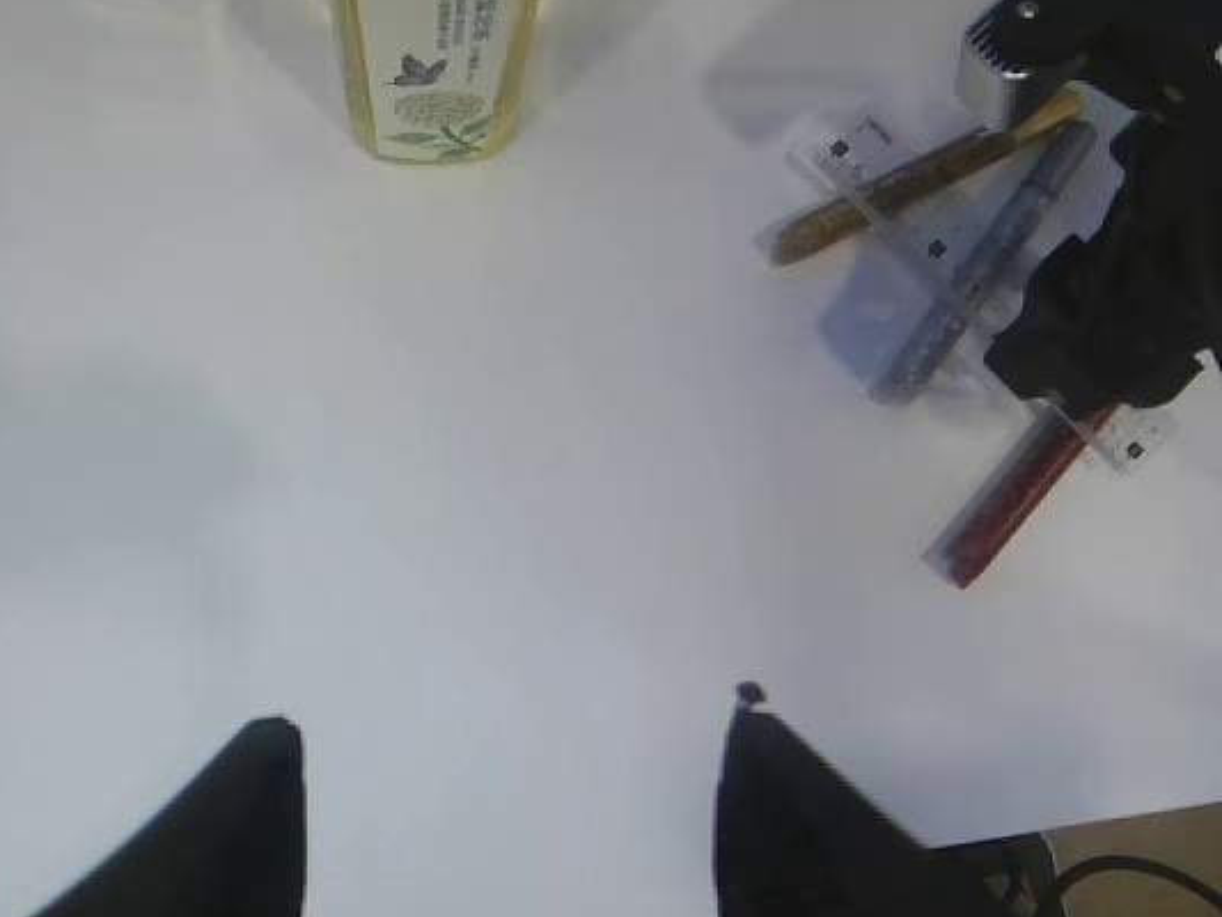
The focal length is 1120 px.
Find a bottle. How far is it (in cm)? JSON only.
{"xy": [434, 56], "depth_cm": 32.7}
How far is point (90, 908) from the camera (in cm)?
8.2
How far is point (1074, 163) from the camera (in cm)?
42.0
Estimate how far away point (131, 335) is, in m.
0.397
